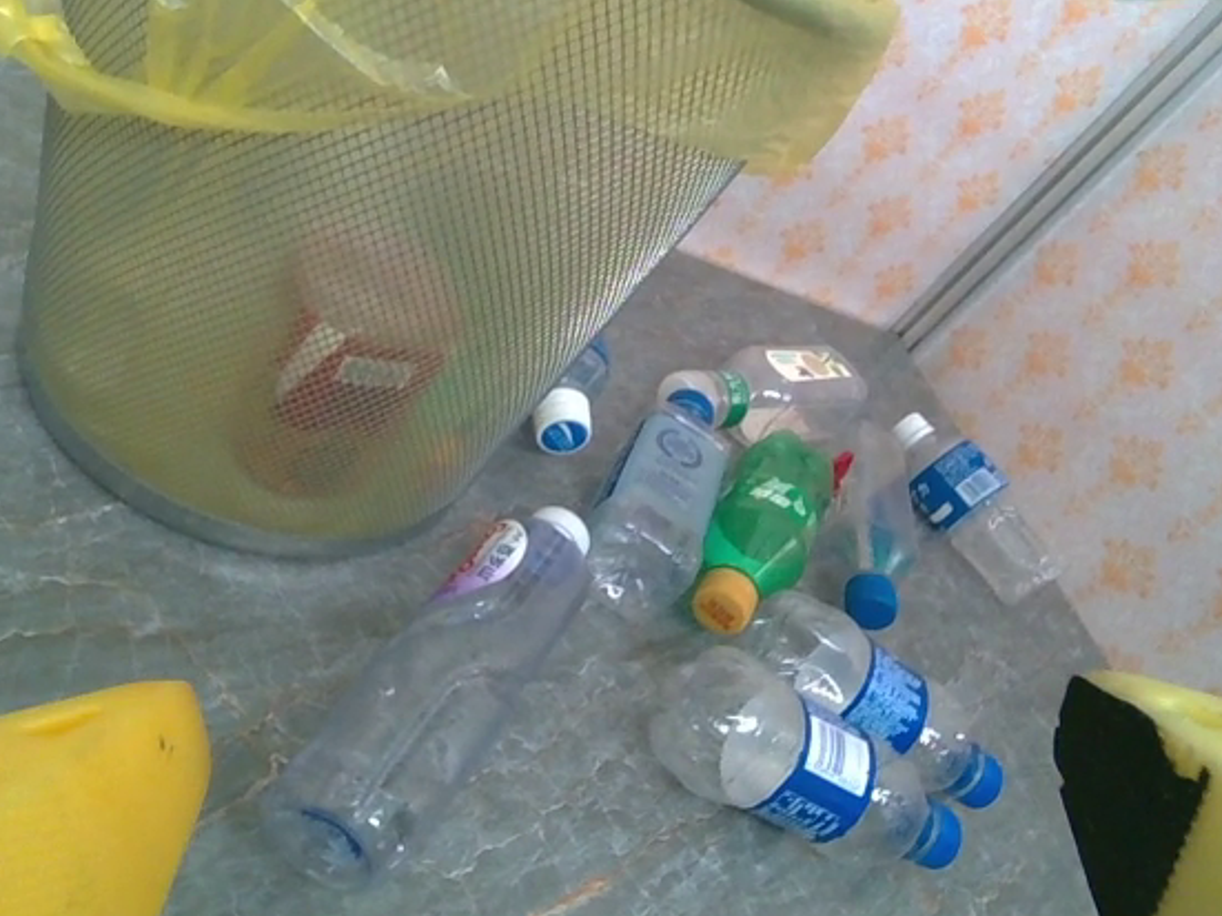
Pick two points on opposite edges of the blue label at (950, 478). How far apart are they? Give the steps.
Actual size ≈ 4.6 cm
Edges: (936, 459), (973, 509)
Size in pixels = √((973 − 936)² + (509 − 459)²) = 62 px
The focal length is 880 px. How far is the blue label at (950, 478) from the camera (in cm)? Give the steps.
Distance from the camera = focal length × actual size ÷ size in pixels = 880 × 4.6 ÷ 62 = 65.3 cm
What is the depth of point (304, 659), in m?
0.335
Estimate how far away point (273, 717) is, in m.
0.313
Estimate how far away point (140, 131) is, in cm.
24.2
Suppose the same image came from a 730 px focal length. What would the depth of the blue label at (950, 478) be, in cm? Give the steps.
Distance from the camera = focal length × actual size ÷ size in pixels = 730 × 4.6 ÷ 62 = 54.2 cm
